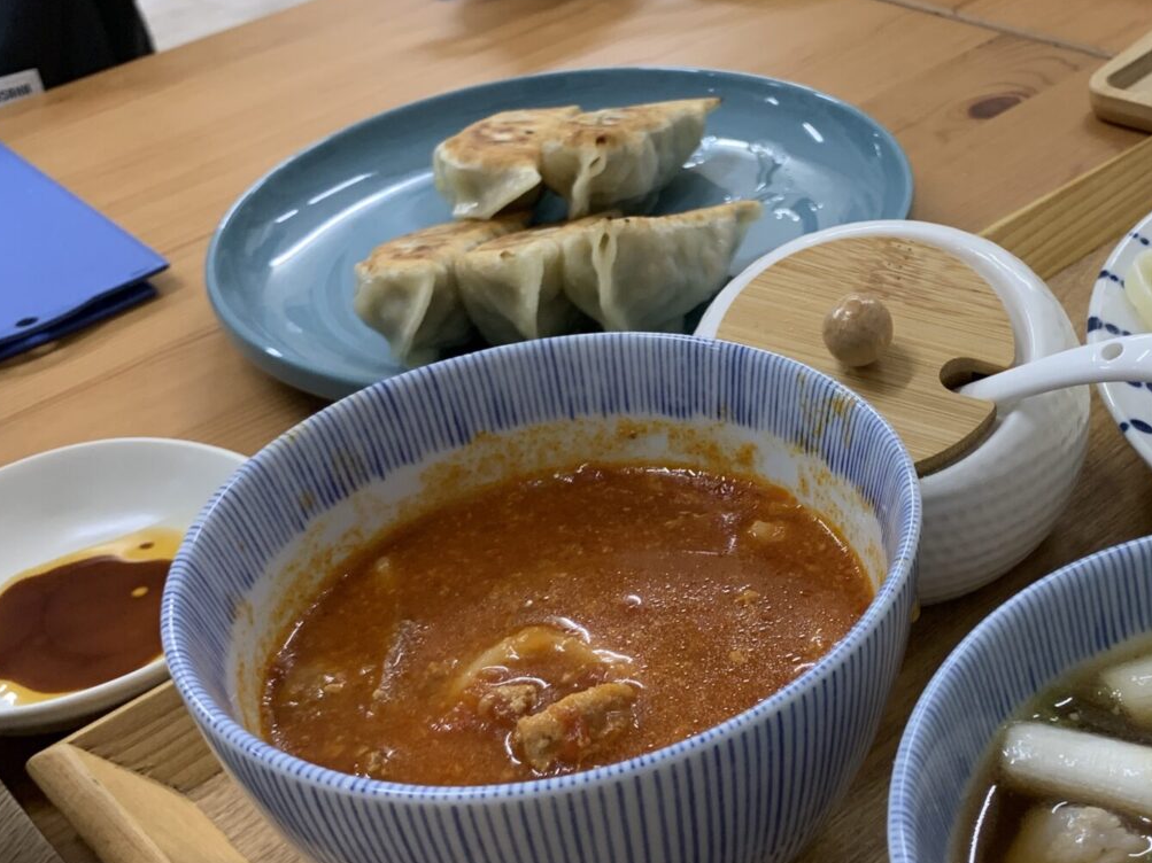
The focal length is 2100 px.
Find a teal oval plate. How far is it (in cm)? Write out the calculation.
Location: (397, 194)
Endpoints: (206, 273), (873, 121)
Size in pixels = √((873 − 206)² + (273 − 121)²) = 684 px
Physical size ≈ 20.9 cm
Depth = focal length × physical size / size in pixels = 2100 × 20.9 / 684 = 64.2 cm
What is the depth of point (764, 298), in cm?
50.0
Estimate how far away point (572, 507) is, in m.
0.448
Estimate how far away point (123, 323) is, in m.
0.611
